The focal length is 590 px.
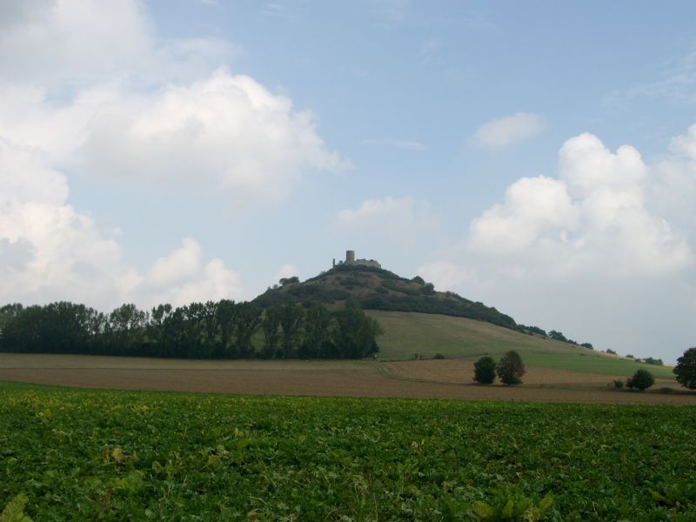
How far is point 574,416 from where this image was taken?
26.4m

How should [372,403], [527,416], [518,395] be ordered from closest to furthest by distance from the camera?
[527,416], [372,403], [518,395]

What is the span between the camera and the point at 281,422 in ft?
66.8

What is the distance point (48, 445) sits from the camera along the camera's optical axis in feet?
50.3

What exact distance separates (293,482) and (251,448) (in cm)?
374

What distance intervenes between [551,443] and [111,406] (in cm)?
1744

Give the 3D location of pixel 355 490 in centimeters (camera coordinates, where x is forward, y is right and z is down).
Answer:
(1120, 14, 436)

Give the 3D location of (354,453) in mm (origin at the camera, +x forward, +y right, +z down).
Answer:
(15094, 167, 4943)

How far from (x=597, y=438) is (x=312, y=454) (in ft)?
30.1

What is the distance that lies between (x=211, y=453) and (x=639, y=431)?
15.1 metres

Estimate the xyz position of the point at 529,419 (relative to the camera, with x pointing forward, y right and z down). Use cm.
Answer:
(2464, 760, 665)

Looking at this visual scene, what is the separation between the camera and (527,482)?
39.6ft

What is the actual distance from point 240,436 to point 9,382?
181 ft

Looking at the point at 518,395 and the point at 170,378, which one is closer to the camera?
the point at 518,395

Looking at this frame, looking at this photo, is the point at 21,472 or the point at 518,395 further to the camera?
the point at 518,395

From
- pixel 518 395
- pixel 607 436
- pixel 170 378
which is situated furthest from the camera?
pixel 170 378

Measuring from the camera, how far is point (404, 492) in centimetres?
1109

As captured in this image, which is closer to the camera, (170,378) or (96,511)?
(96,511)

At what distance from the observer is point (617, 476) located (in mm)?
12672

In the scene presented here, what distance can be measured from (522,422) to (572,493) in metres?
12.9

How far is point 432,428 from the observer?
2000 centimetres

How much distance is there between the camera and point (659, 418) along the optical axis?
25.5m

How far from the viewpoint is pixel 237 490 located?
36.3 feet
